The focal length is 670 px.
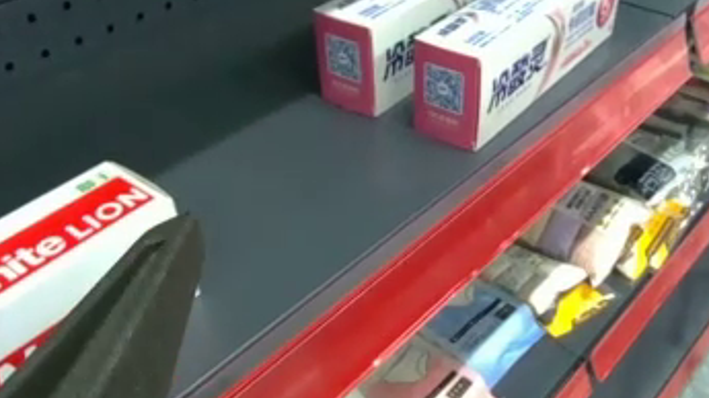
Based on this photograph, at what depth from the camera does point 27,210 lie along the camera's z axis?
0.272 m

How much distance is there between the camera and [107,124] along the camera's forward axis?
0.450 metres

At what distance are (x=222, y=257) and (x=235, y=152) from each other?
0.092 metres

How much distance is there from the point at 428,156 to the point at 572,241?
0.547 metres

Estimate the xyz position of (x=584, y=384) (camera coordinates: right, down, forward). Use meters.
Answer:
(0.274, 0.222, 0.773)

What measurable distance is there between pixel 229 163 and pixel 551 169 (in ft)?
0.612

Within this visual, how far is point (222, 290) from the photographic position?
30.7 centimetres

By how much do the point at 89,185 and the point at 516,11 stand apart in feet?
0.785

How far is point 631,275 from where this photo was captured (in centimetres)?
86.7

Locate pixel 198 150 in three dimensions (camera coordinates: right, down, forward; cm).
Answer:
(-9.0, -2.7, 40.8)

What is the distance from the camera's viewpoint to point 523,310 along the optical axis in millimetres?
784

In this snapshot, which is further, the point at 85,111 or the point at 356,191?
the point at 85,111

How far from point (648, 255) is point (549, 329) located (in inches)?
7.52

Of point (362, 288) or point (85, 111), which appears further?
point (85, 111)

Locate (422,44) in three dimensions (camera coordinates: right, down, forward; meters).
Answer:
(0.036, -0.080, 0.363)

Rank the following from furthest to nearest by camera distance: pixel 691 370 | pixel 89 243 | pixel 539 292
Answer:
pixel 691 370 → pixel 539 292 → pixel 89 243

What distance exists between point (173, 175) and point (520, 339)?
51.2cm

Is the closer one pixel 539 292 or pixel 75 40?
pixel 75 40

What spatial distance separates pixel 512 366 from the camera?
762 mm

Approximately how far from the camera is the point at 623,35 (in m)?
0.495

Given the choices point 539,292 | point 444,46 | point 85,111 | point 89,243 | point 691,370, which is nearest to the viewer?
point 89,243

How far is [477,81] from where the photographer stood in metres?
0.349

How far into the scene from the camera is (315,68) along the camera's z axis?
0.477m
